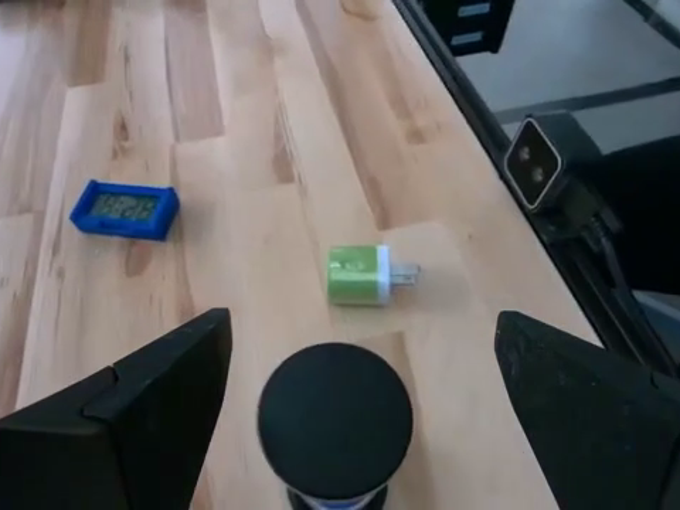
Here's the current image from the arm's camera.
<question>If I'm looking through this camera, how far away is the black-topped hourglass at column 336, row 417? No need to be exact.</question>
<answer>13 centimetres.</answer>
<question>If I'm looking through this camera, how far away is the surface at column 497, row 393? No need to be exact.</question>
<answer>24 centimetres.</answer>
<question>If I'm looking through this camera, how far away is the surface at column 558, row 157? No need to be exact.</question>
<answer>26 centimetres.</answer>
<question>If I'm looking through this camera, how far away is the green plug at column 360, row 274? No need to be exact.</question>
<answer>25 centimetres.</answer>
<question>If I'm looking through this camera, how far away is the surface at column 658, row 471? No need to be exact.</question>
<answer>6 centimetres.</answer>
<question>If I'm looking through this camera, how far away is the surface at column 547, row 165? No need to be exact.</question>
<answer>27 centimetres.</answer>
